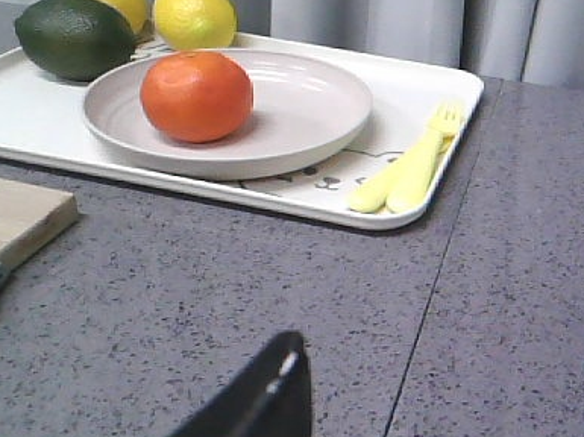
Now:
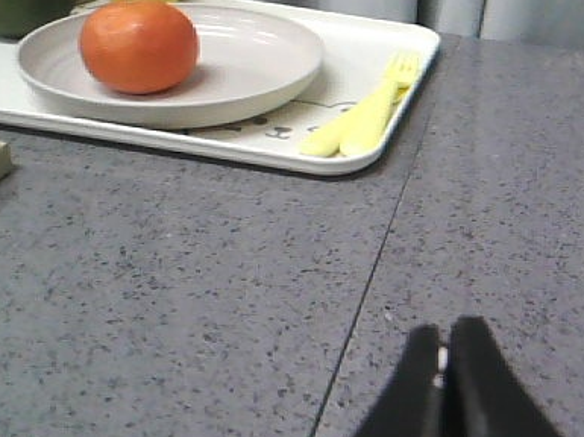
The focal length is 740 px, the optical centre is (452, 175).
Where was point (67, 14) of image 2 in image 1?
[128, 60]
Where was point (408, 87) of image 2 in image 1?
[453, 136]
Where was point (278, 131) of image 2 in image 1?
[327, 182]
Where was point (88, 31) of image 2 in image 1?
[150, 83]
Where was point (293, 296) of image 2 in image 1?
[342, 360]
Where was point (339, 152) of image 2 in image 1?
[385, 207]
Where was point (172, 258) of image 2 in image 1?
[227, 315]
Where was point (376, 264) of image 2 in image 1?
[421, 327]
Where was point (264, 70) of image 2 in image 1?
[314, 115]
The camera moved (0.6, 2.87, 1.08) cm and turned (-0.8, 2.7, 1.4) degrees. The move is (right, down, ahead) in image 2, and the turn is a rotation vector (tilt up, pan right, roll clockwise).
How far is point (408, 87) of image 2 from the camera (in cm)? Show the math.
Match in image 1: (453, 136)
Lens distortion: small
Corrected for the turn = (453, 136) rotated by (0.8, -2.7, -1.4) degrees = (417, 126)
Parallax in y = 126 − 87 = 39 px
Pixels from centre = 126 − 175 = -49 px
Depth = (focal length × move down − pixels from centre × move ahead) ÷ parallax = (740 × 2.87 − (-49) × 1.08) ÷ 39 = (2123.8 − (-52.92)) ÷ 39 = 2176.72 ÷ 39 = 55.8 cm
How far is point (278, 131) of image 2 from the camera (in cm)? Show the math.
Match in image 1: (327, 182)
Lens distortion: small
Corrected for the turn = (327, 182) rotated by (0.8, -2.7, -1.4) degrees = (291, 175)
Parallax in y = 175 − 131 = 44 px
Pixels from centre = 175 − 175 = 0 px
Depth = (focal length × move down − pixels from centre × move ahead) ÷ parallax = (740 × 2.87 − 0 × 1.08) ÷ 44 = (2123.8 − 0) ÷ 44 = 2123.8 ÷ 44 = 48.3 cm
